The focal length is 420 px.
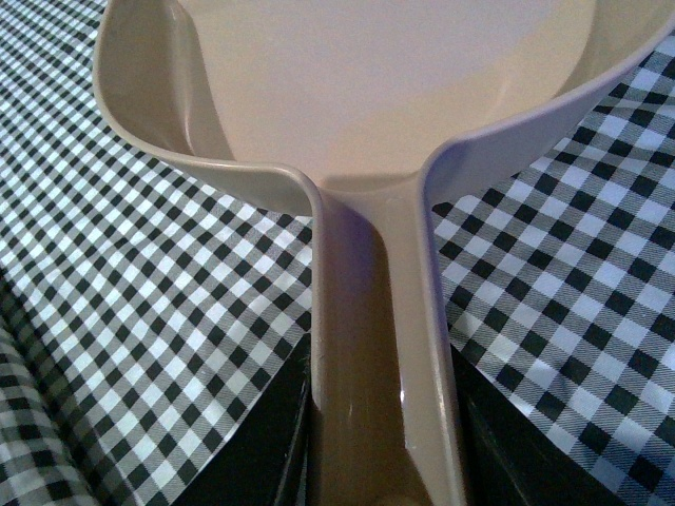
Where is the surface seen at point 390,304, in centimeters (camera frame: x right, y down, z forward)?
(1.2, 1.0, 9.6)

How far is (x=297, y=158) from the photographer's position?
180 mm

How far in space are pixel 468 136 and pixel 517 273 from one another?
0.477 ft

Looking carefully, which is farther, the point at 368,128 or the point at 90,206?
the point at 90,206

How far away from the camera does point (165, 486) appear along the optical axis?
22.2 centimetres

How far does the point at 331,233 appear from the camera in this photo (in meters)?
0.099

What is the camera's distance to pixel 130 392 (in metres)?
0.253

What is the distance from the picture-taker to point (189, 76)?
20.8cm

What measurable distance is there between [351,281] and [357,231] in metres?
0.014

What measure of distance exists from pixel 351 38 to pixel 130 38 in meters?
0.100

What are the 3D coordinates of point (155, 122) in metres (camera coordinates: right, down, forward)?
(-0.078, -0.059, 0.180)

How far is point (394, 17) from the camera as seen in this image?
7.52 inches

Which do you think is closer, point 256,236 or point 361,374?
point 361,374

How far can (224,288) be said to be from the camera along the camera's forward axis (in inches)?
10.33

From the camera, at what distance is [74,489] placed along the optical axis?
20.4 centimetres

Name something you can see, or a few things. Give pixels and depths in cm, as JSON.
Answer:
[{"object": "dustpan", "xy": [358, 95], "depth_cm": 18.4}]

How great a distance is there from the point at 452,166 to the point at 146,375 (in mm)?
231

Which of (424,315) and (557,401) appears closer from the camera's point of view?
(424,315)
